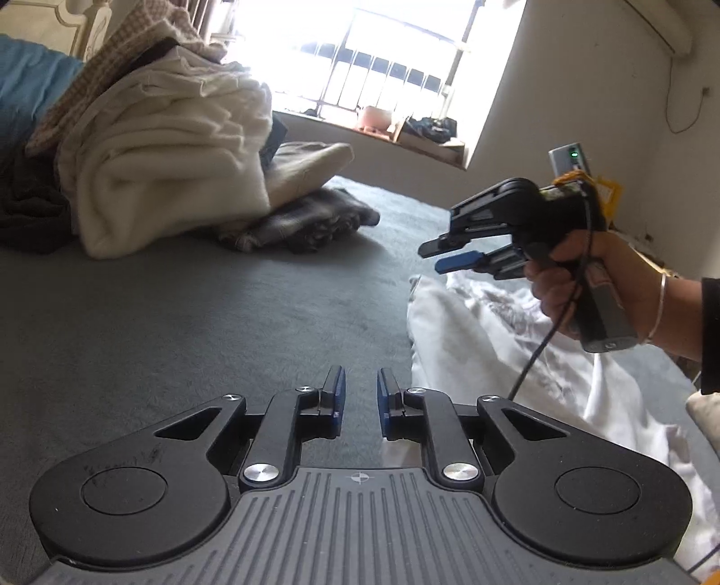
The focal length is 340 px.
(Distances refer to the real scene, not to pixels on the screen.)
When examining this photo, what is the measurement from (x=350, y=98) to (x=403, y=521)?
2.354m

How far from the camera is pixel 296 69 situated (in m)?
1.863

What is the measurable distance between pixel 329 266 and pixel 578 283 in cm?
26.5

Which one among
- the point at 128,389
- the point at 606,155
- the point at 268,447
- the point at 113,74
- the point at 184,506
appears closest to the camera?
the point at 184,506

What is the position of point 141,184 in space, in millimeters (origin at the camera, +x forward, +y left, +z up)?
(273, 220, 113)

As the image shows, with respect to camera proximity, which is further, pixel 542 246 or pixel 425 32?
pixel 425 32

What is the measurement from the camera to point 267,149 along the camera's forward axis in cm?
43.8

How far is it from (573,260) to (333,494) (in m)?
0.249

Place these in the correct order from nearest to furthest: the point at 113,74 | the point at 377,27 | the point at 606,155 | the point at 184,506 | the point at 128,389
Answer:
the point at 184,506
the point at 128,389
the point at 113,74
the point at 606,155
the point at 377,27

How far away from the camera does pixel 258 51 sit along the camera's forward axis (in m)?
1.768

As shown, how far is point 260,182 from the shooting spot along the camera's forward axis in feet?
1.202

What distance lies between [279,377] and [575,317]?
0.725ft

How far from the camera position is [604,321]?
0.200 m

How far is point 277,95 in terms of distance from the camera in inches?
75.62

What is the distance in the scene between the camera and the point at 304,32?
1.738m

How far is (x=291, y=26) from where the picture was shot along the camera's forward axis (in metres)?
1.708

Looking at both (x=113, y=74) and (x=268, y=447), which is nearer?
(x=268, y=447)

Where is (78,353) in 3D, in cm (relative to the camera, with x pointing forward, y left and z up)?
(16.3, 18.6, -3.7)

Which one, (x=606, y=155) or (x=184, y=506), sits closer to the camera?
(x=184, y=506)

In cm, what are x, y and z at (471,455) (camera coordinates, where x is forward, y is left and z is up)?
(6.7, -2.5, -3.5)

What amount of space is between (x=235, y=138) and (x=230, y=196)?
63 mm

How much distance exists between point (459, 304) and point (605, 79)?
6.599ft

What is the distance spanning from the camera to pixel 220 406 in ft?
0.288
